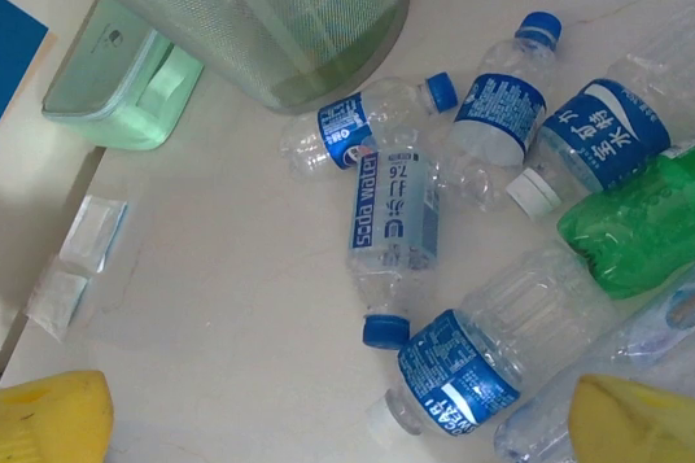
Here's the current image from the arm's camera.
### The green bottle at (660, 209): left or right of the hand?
right

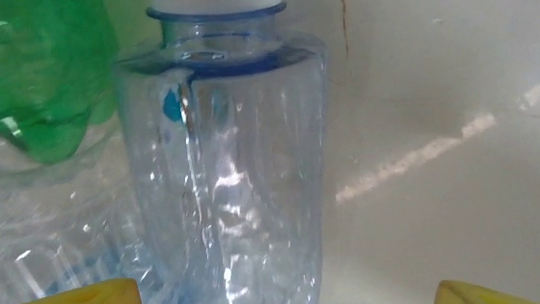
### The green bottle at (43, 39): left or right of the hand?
left

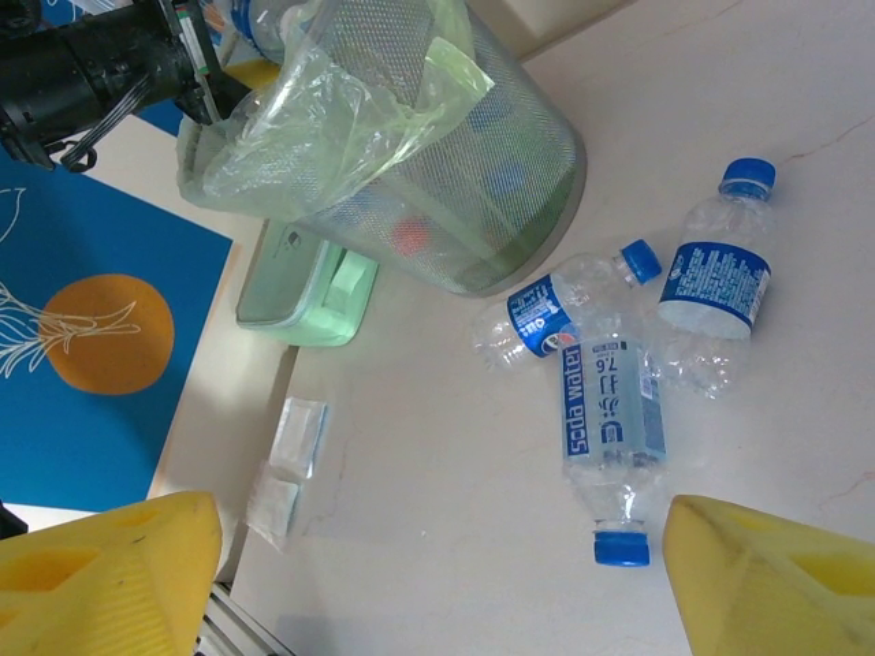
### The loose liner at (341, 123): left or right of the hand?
left

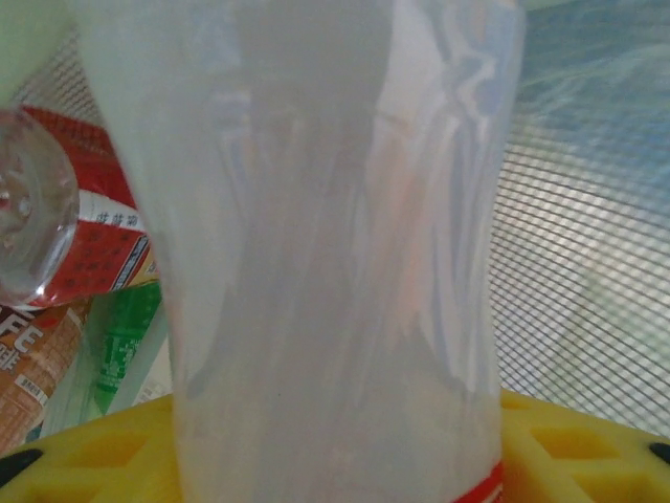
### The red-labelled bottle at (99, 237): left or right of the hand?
left

